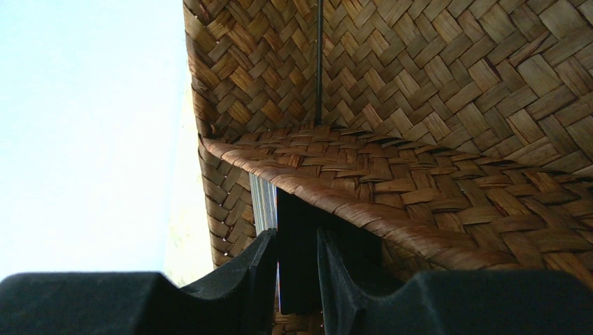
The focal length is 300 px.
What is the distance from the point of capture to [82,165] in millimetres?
357

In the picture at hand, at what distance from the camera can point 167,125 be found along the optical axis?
381 millimetres

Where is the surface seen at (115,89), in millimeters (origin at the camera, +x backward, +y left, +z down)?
(-310, 192, -84)

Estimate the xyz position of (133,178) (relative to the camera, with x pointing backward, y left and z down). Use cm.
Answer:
(-41.7, 23.2, 1.0)

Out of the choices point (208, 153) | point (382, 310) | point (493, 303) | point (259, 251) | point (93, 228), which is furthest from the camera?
point (93, 228)

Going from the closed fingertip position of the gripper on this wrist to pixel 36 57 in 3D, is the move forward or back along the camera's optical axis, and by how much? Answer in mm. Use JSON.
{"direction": "forward", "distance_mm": 105}

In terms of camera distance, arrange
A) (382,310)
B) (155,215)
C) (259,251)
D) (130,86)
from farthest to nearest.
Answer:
(155,215)
(130,86)
(259,251)
(382,310)

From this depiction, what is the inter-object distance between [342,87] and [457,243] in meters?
0.11

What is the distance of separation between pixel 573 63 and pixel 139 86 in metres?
0.35

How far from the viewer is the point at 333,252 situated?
0.359ft

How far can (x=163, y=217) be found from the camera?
20.75 inches

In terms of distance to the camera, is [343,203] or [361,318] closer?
[361,318]

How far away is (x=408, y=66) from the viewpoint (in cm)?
13.3

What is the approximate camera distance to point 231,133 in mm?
146

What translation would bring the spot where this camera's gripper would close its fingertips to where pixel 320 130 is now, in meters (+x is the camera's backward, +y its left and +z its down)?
(-0.017, -0.012, -0.058)

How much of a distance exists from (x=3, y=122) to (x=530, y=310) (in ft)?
1.27

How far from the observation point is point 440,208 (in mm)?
88

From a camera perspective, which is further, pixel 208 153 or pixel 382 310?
pixel 208 153

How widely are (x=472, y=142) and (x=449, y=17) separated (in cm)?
5.0

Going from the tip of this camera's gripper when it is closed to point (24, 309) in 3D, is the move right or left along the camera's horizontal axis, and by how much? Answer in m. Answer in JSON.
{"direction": "left", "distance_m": 0.026}

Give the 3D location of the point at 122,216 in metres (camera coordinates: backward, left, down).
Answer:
(-0.467, 0.277, 0.071)

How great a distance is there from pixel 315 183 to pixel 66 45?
0.919ft

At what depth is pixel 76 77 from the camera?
0.28 m

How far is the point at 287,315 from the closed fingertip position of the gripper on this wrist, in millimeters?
39

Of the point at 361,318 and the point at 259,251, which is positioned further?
the point at 259,251

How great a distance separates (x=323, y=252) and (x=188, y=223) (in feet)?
1.21

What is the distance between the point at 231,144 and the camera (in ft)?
0.45
